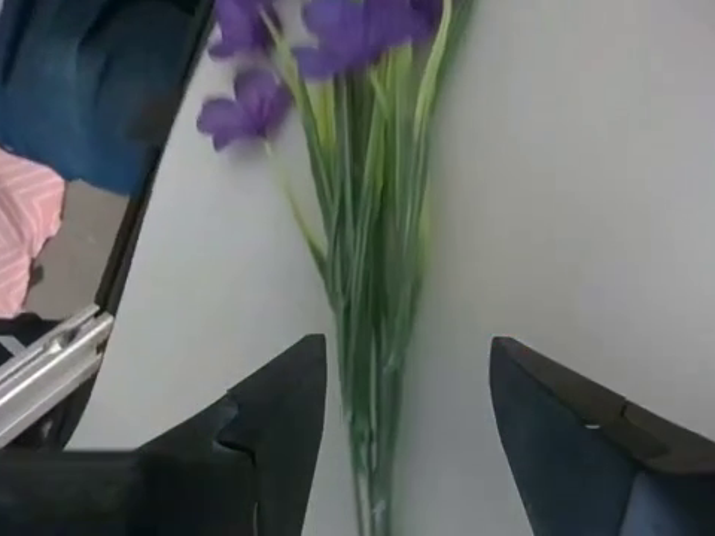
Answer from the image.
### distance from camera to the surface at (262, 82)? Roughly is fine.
It's about 18 centimetres away.

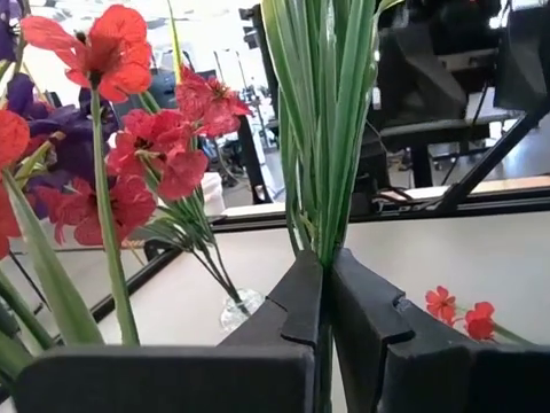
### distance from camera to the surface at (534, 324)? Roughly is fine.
It's about 36 centimetres away.

